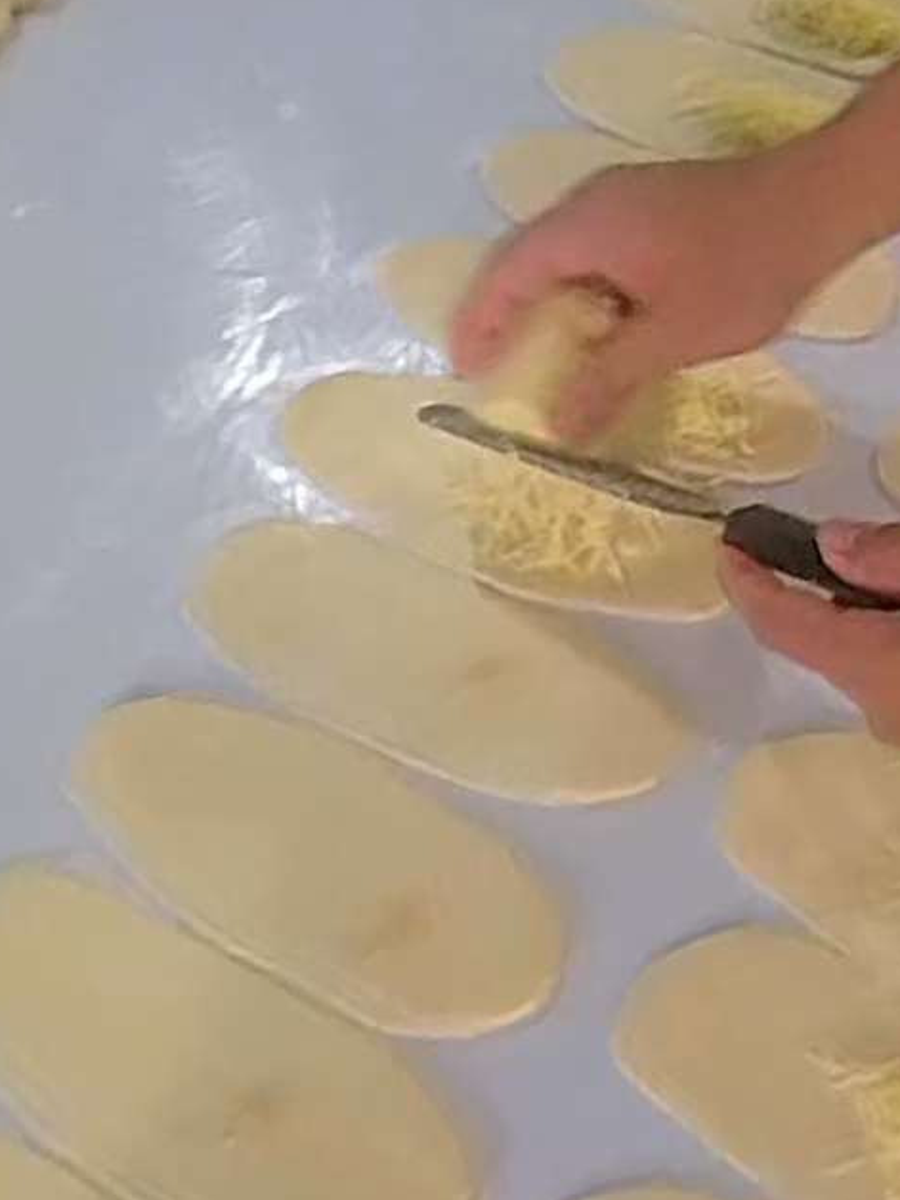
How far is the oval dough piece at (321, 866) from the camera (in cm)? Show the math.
Endpoints: (87, 732), (553, 997)
Real size ≈ 18.3 cm
Size in the image = √((553 − 87)² + (997 − 732)²) = 536 px
Focal length ≈ 1470 px
Distance from the camera = focal length × real size / size in the image = 1470 × 18.3 / 536 = 50.2 cm
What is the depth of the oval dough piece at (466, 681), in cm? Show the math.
Endpoints: (204, 560), (664, 776)
Real size ≈ 18.8 cm
Size in the image = √((664 − 204)² + (776 − 560)²) = 508 px
Distance from the camera = focal length × real size / size in the image = 1470 × 18.8 / 508 = 54.4 cm
